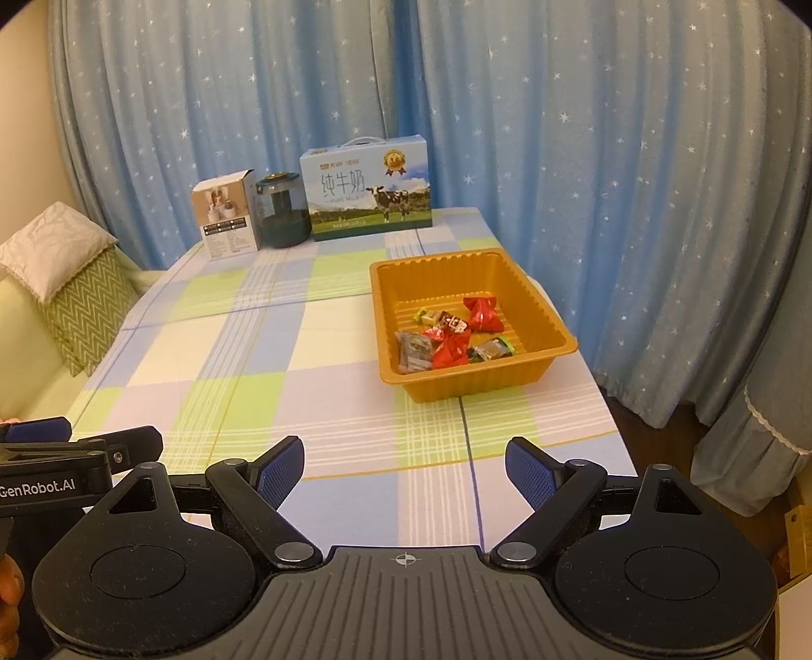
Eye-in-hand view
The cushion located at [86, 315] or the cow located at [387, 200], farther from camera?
the cushion
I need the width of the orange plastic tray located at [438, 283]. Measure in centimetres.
21.9 cm
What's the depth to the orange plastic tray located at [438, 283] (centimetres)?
59.3 cm
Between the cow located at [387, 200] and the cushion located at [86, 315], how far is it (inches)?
46.3 in
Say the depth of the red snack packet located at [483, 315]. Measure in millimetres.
515 mm
